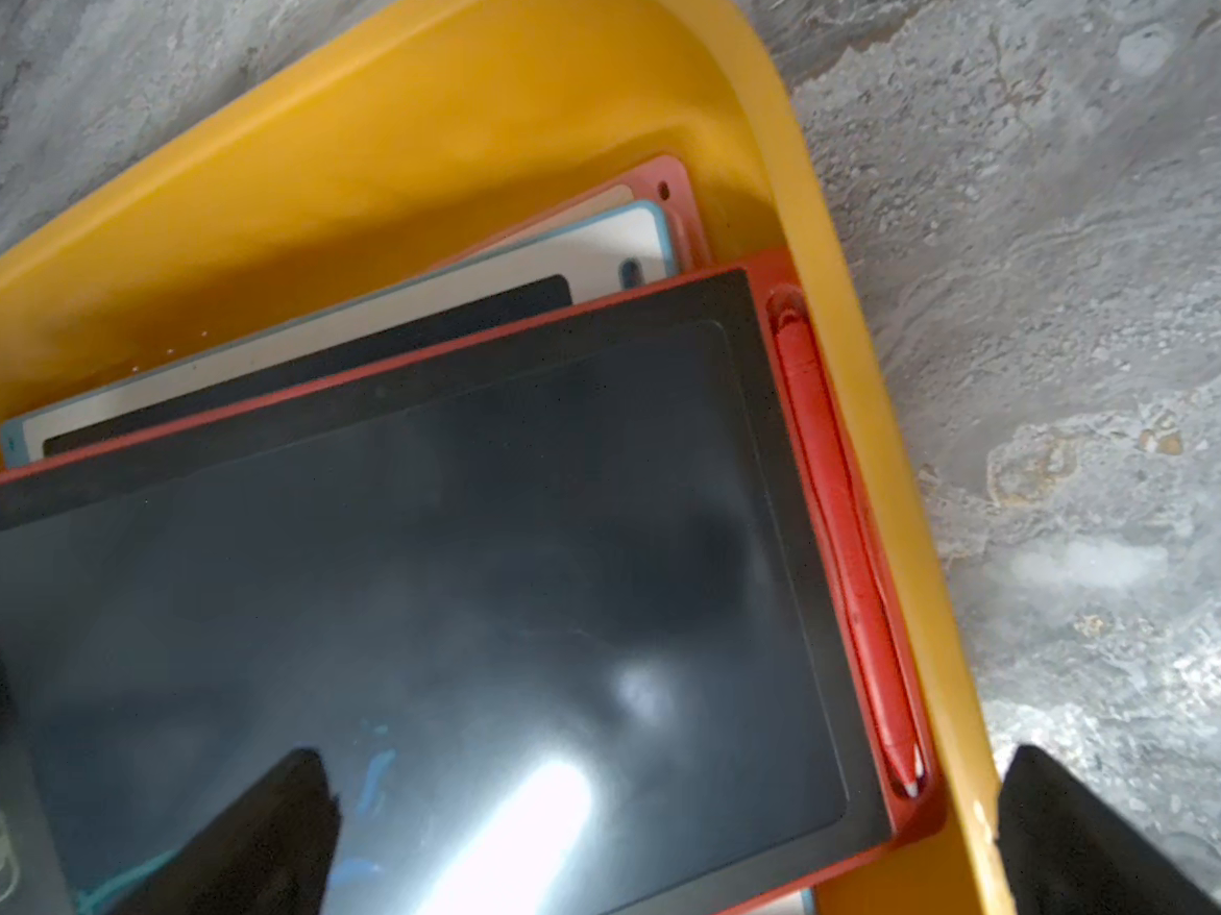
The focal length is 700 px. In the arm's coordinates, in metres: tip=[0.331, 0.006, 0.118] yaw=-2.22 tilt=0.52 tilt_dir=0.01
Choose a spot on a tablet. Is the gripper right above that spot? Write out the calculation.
Tablet: pixel (608, 253)
Where the gripper would land: (776, 626)
Gap right in the picture ~ -0.049 m
Gap up in the picture ~ 0.081 m
Picture right, in the arm's axes = (cos(yaw), sin(yaw)) = (cos(-2.22), sin(-2.22)) = (-0.605, -0.797)
Picture up, in the arm's axes = (-sin(yaw), cos(yaw)) = (0.797, -0.605)
Move = gap right * picture right + gap up * picture up = -0.049 * (-0.605, -0.797) + 0.081 * (0.797, -0.605) = (0.094, -0.010) m
Target = tip + move = (0.331, 0.006) + (0.094, -0.010) = (0.425, -0.004) m
Distance to move = sqrt(0.094**2 + (-0.010)**2) = 0.095 m
Lined up (within 0.02 m)? 0.095 >= 0.02, so no
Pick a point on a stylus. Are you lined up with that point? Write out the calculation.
Stylus: pixel (809, 400)
Where the gripper would land: (776, 626)
Gap right in the picture ~ 0.005 m
Gap up in the picture ~ 0.048 m
Picture right, in the arm's axes = (cos(yaw), sin(yaw)) = (cos(-2.22), sin(-2.22)) = (-0.605, -0.797)
Picture up, in the arm's axes = (-sin(yaw), cos(yaw)) = (0.797, -0.605)
Move = gap right * picture right + gap up * picture up = 0.005 * (-0.605, -0.797) + 0.048 * (0.797, -0.605) = (0.035, -0.033) m
Target = tip + move = (0.331, 0.006) + (0.035, -0.033) = (0.366, -0.027) m
Distance to move = sqrt(0.035**2 + (-0.033)**2) = 0.048 m
Lined up (within 0.02 m)? 0.048 >= 0.02, so no
